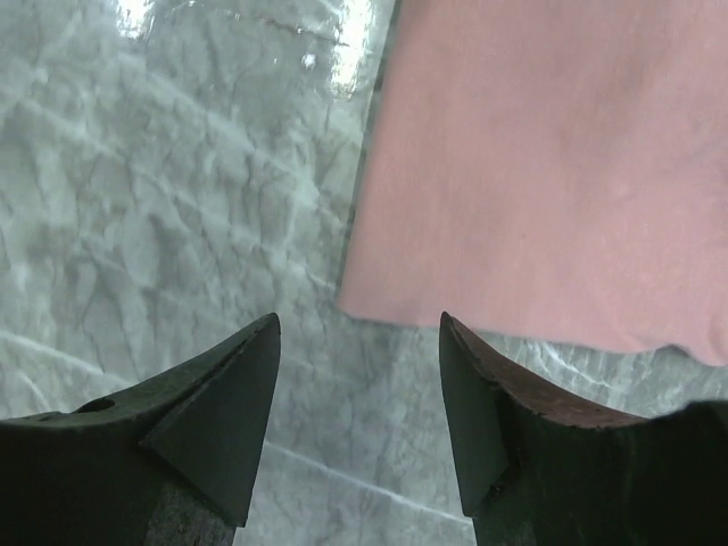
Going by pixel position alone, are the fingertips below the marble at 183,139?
Yes.

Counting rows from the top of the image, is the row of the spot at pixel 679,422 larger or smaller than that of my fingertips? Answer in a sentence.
The row number is larger for the spot at pixel 679,422.

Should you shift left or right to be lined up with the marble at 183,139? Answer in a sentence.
The lateral correction needed for the marble at 183,139 is to the left.

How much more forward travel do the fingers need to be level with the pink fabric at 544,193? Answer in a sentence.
Depth-wise, along the approach, the pink fabric at 544,193 lies in front of the fingers by 6.1cm.

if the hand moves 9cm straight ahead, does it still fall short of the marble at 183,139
No.

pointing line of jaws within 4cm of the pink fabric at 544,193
No.

